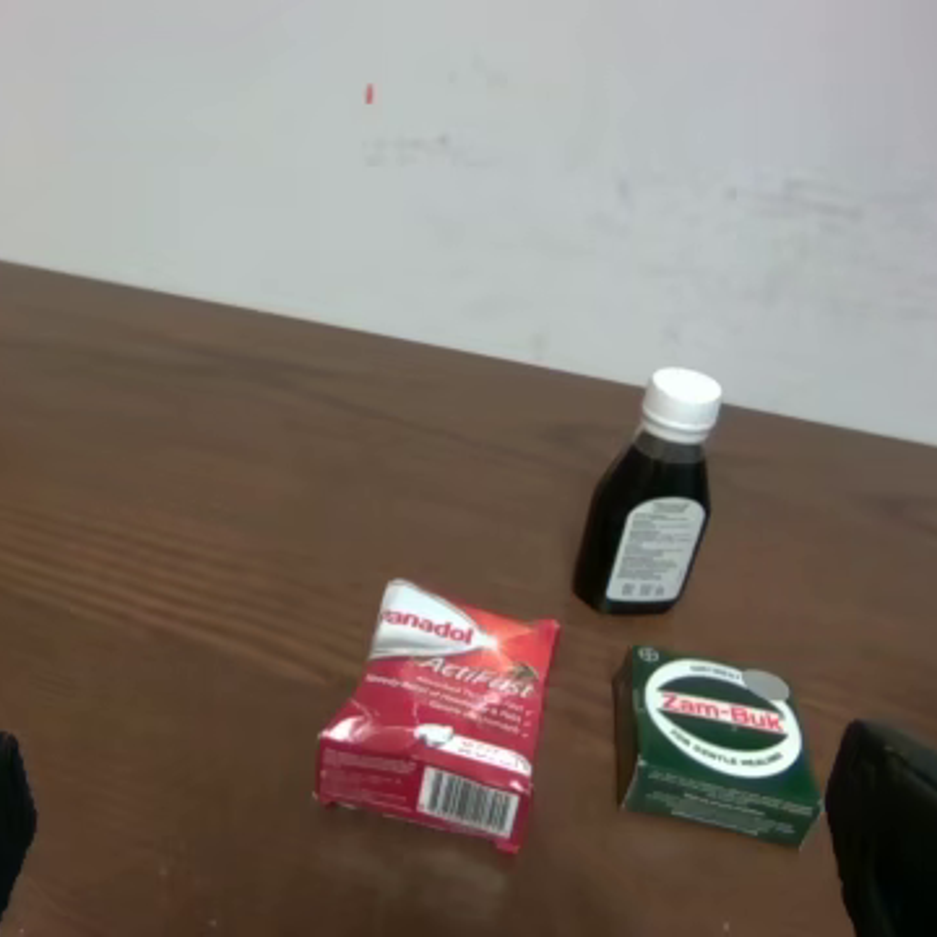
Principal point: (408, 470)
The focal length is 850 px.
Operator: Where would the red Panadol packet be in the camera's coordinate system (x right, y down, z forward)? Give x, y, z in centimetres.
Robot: (0.6, 8.5, 26.7)
